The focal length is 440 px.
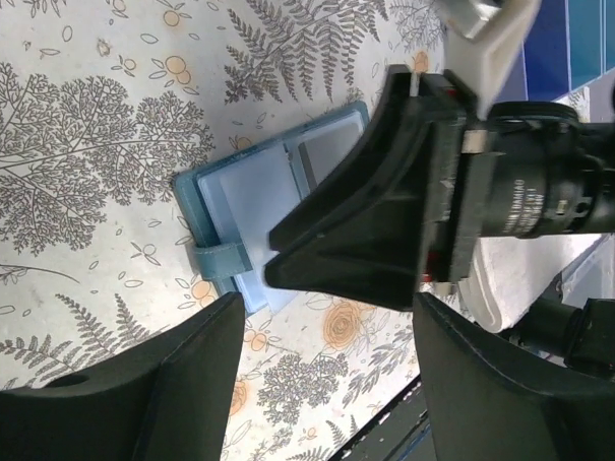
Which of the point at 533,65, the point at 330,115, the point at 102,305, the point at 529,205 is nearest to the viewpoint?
the point at 529,205

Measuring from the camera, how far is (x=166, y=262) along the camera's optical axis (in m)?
0.262

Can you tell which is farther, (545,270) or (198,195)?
(545,270)

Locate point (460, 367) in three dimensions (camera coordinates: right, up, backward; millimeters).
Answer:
(34, -30, -93)

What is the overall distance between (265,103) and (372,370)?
24.5 centimetres

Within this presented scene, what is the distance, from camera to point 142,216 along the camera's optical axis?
0.251 meters

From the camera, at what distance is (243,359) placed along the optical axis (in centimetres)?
30.3

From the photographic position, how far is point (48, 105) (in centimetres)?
21.8

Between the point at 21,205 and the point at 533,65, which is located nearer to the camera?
the point at 21,205

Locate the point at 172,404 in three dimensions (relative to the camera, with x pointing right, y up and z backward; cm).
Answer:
(-2.5, -3.3, -8.4)

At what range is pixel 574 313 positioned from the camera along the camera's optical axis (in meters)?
0.470

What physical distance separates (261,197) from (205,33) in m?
0.101

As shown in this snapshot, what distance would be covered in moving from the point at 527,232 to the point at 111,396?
0.197 m

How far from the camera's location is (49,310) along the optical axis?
0.755 feet

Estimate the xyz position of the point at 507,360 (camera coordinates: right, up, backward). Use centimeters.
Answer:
(3.9, -2.5, -8.1)

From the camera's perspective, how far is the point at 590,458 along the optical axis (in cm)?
5.1

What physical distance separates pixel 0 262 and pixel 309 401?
0.756ft

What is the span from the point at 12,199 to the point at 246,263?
0.394 ft

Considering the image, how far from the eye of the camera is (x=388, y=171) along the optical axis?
0.614 feet

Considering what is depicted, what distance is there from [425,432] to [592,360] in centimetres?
18.6

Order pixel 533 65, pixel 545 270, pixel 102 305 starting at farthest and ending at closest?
pixel 545 270 > pixel 533 65 > pixel 102 305

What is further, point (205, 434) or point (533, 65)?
point (533, 65)

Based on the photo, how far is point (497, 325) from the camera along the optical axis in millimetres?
425
